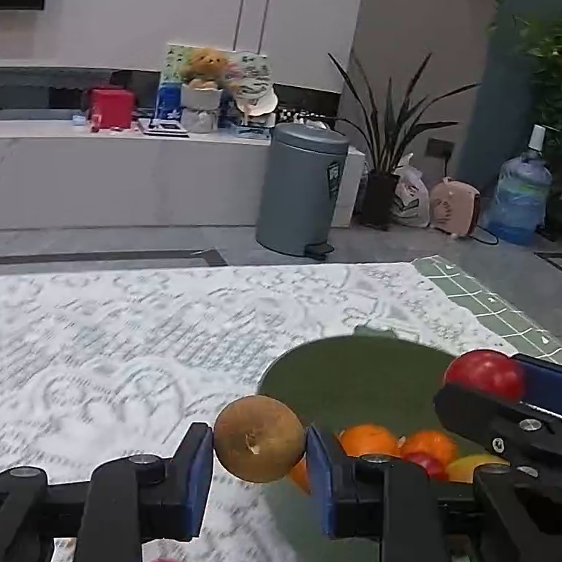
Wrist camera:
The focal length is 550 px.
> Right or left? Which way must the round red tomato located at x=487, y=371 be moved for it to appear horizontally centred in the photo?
left
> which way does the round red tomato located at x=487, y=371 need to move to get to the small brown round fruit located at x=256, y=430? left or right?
left
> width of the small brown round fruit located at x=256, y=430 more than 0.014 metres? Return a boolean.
True
